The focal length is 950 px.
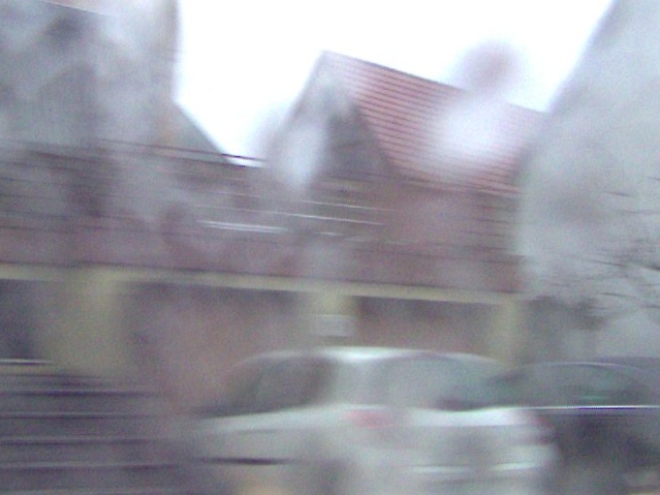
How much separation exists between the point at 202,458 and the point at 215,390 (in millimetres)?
600

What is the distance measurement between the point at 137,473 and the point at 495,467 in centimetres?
275

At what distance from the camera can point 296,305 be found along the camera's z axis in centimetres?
1093

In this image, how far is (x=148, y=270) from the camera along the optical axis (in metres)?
9.78

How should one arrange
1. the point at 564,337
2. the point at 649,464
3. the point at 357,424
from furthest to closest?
1. the point at 564,337
2. the point at 649,464
3. the point at 357,424

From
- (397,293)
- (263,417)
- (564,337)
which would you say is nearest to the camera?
(263,417)

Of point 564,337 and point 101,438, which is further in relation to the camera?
point 564,337

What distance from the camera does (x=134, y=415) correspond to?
8085mm

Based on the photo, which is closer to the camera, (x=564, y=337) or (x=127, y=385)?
(x=127, y=385)

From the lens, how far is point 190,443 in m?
8.58

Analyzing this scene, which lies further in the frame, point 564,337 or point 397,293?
point 564,337

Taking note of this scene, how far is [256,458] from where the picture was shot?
748 cm

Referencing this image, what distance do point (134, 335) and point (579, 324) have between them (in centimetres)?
1301

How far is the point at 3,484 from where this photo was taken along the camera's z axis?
6.75m

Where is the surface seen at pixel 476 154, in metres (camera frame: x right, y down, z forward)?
(4.23, -2.61, 30.22)

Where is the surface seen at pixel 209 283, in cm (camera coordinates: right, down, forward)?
(-133, 37, 1043)

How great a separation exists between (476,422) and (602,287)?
14174 millimetres

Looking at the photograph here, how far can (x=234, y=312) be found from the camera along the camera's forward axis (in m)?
10.7

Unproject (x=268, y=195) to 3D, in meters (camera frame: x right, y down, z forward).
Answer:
(-0.70, -0.56, 10.78)

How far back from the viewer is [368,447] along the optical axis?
21.2ft

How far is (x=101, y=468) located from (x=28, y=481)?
2.02 feet

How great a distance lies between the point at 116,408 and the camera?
800cm

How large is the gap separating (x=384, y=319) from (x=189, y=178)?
306cm
